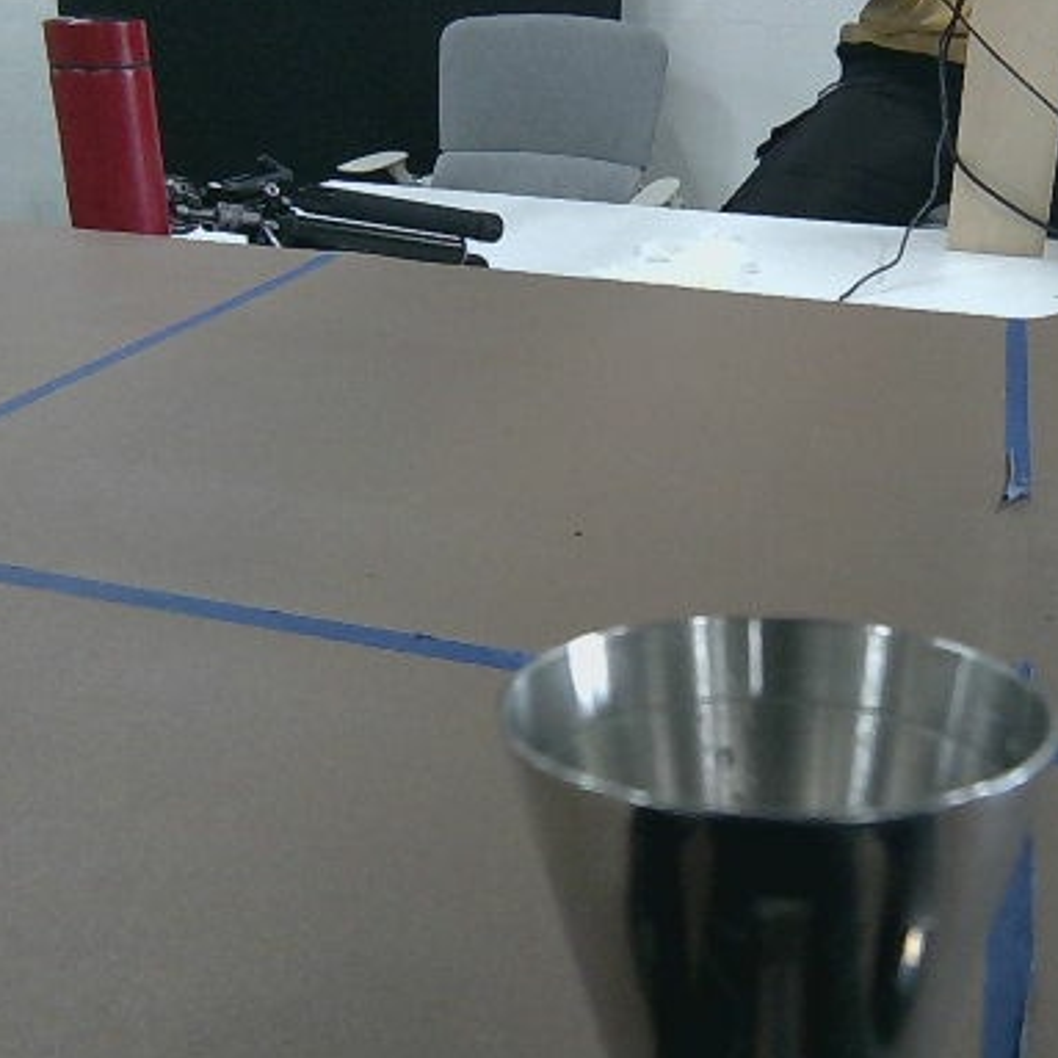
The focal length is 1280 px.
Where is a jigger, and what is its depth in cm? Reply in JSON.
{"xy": [741, 910], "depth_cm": 18.0}
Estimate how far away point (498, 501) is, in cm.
46.0
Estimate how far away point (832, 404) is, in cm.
56.0
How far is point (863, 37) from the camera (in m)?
1.679
